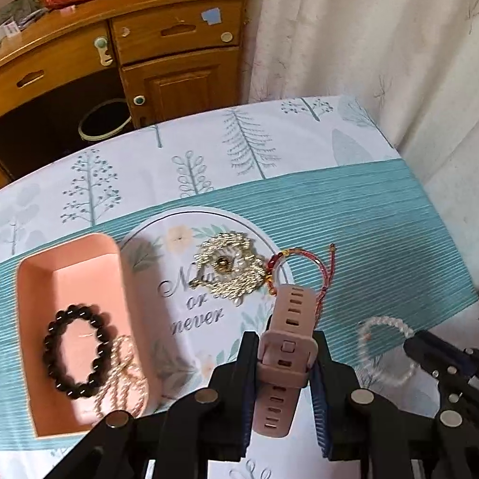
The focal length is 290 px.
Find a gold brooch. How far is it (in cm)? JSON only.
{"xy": [238, 270], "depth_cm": 29.0}
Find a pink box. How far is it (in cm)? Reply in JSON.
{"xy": [85, 270], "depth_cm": 26.6}
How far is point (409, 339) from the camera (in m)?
0.217
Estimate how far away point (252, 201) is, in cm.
32.5
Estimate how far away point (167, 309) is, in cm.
27.0
